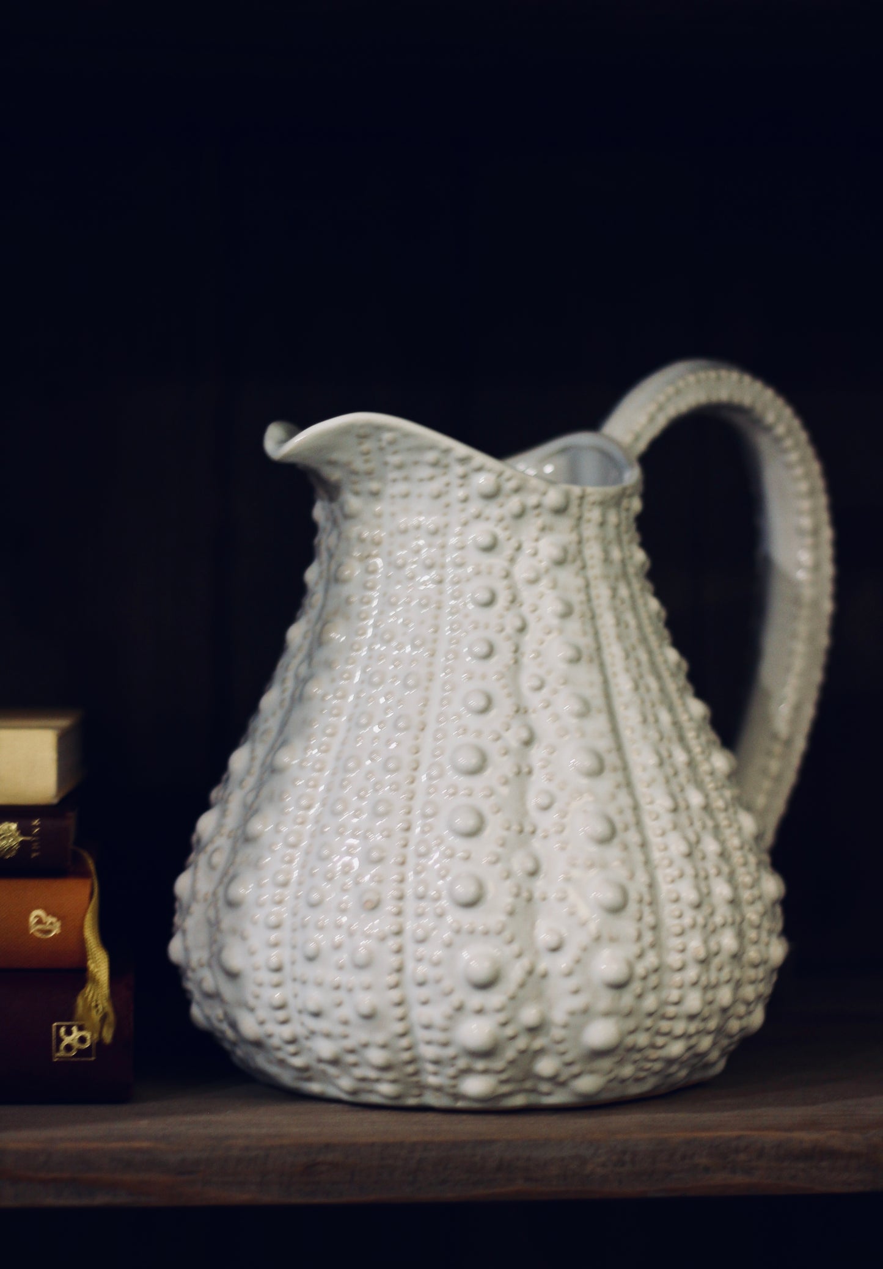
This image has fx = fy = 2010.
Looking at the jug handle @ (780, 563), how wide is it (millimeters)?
27 mm
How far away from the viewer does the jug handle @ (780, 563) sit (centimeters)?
77.4 cm
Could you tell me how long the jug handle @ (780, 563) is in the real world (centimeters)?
18.5 cm
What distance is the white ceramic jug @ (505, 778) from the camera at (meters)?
0.651 m
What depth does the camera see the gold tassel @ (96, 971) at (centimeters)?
66.9 cm
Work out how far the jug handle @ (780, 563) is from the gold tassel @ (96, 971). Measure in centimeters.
30.1 cm
